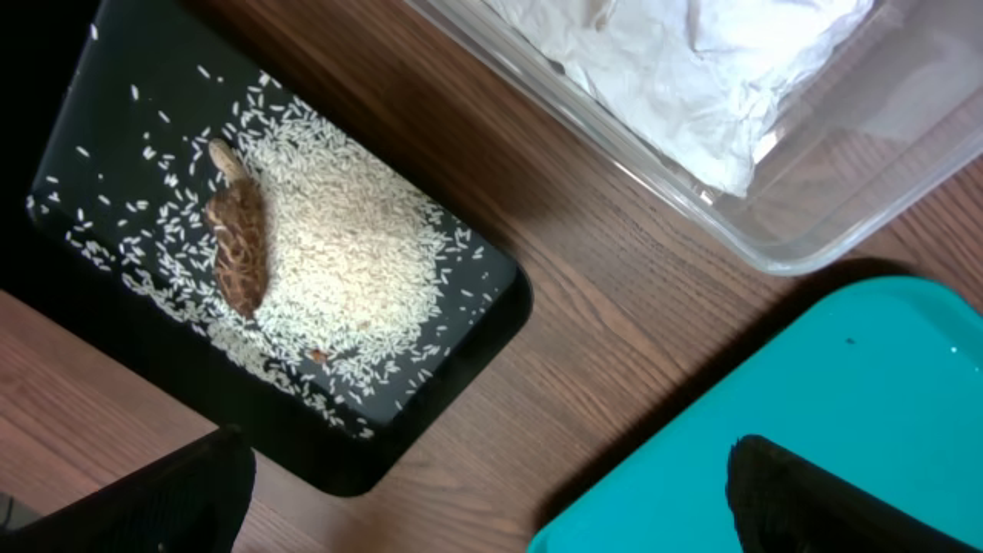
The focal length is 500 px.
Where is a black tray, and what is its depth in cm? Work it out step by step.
Position in the image: (106, 106)
Endpoints: (57, 119), (439, 413)
Size in the image = sqrt((439 - 57)^2 + (413 - 119)^2) = 482 px
Real size ≈ 26.3 cm
Distance = focal length * real size / size in the image = 500 * 26.3 / 482 = 27.3 cm
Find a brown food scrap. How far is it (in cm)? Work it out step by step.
Position in the image: (238, 238)
Endpoints: (226, 143), (251, 317)
Size in the image = sqrt((251 - 226)^2 + (317 - 143)^2) = 176 px
Real size ≈ 9.3 cm
Distance = focal length * real size / size in the image = 500 * 9.3 / 176 = 26.4 cm
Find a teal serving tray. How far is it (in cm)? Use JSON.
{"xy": [831, 401], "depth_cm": 28.3}
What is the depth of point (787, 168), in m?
0.222
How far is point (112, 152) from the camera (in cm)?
26.8
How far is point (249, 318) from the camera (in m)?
0.297
